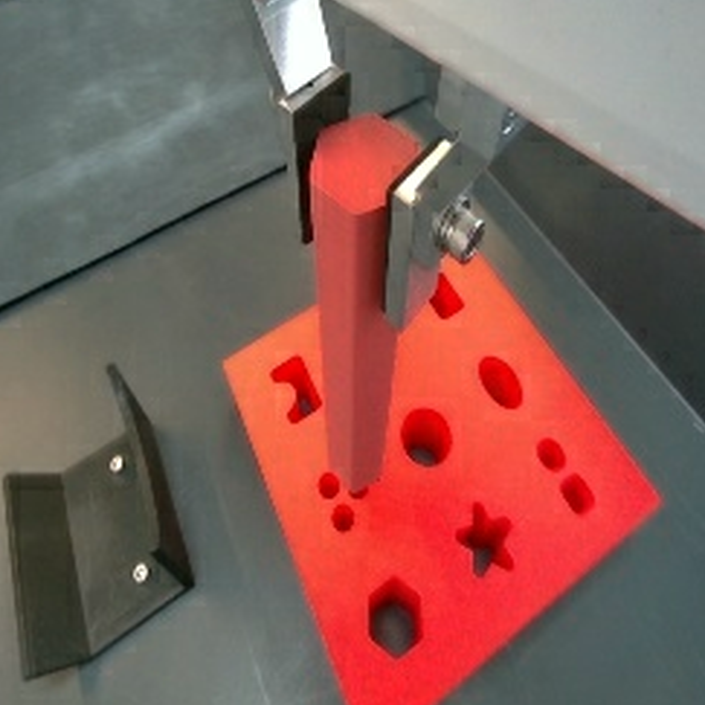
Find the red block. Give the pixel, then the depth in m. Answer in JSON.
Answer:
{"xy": [526, 581], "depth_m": 0.286}

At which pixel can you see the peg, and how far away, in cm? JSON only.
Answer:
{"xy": [352, 303], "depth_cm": 13.8}

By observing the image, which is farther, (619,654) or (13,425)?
(13,425)

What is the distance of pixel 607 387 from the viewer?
40.1cm

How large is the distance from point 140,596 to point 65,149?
1.112ft

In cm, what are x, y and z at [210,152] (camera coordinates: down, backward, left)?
(-16.6, -49.4, 15.7)

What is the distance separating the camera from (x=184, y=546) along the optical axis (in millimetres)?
340

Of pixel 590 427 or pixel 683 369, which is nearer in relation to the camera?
pixel 590 427

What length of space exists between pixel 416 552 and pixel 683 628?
0.645 ft

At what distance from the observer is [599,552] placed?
0.294 meters

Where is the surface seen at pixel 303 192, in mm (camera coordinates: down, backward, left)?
(-37, -138, 15)

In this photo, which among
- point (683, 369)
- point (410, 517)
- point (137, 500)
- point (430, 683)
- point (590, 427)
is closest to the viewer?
point (430, 683)

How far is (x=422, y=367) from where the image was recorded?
35.4 cm

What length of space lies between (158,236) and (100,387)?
0.473 ft

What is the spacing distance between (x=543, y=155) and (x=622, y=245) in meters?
0.098

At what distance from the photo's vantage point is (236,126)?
0.501 m

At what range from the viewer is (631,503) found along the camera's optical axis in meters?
0.308

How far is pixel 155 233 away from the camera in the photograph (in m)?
0.486

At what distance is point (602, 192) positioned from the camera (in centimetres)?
39.5
